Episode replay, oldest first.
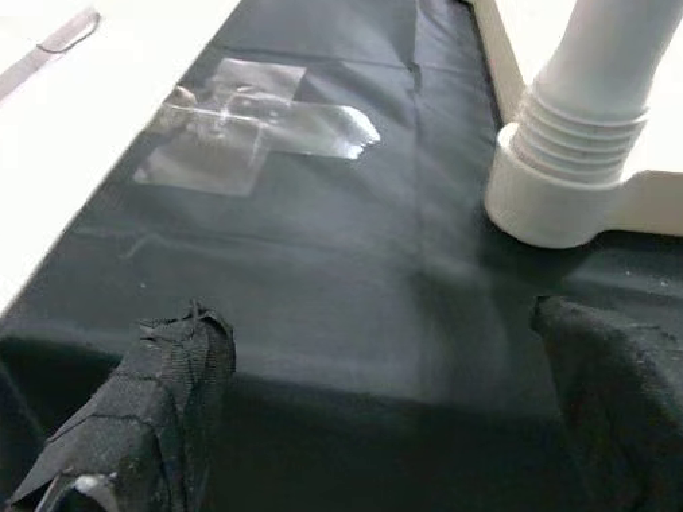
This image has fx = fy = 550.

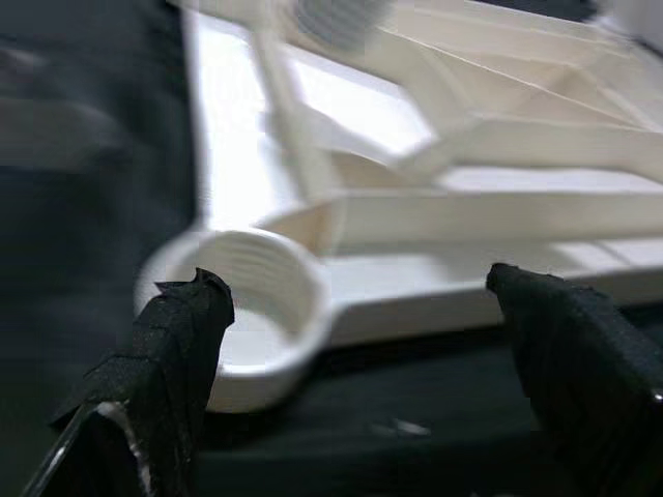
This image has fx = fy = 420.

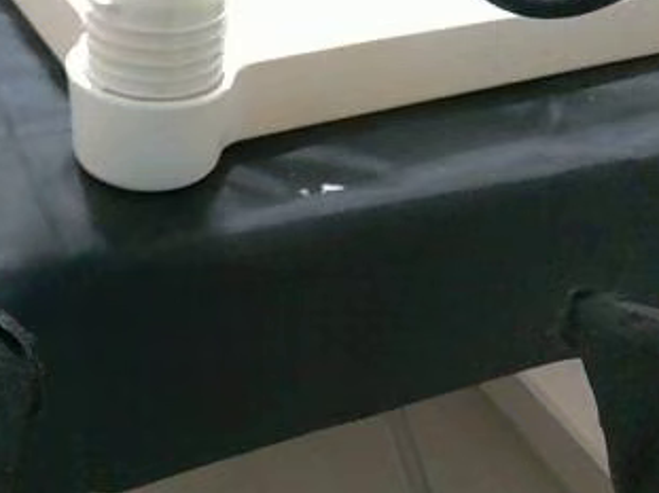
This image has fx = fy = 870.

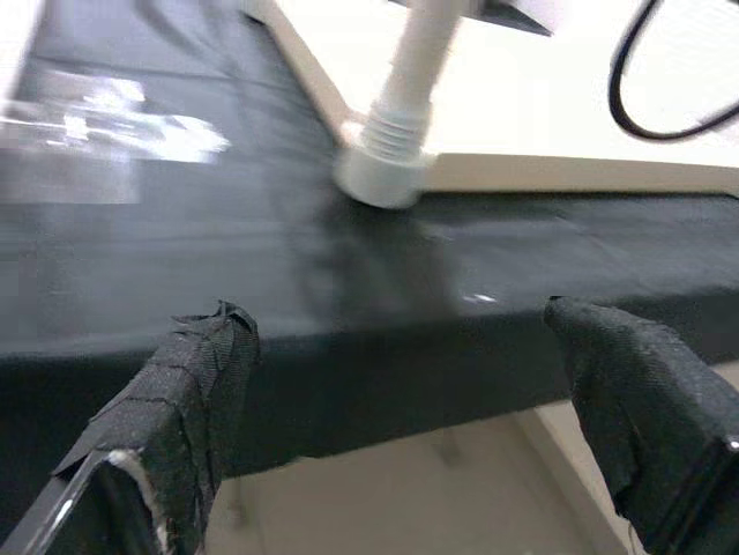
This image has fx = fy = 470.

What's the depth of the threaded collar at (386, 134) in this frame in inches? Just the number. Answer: 10.1
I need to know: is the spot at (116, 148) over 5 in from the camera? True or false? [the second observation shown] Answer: true
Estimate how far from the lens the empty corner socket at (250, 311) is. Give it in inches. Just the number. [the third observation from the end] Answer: 6.3
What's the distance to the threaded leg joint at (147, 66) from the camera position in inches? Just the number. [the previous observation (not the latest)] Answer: 10.7
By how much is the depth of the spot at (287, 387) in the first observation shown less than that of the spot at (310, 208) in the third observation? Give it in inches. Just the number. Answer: 5.7
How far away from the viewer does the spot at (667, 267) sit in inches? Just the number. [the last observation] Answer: 13.4
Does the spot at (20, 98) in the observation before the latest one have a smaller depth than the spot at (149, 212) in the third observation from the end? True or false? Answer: false
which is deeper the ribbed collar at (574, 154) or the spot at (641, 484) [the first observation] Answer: ribbed collar at (574, 154)
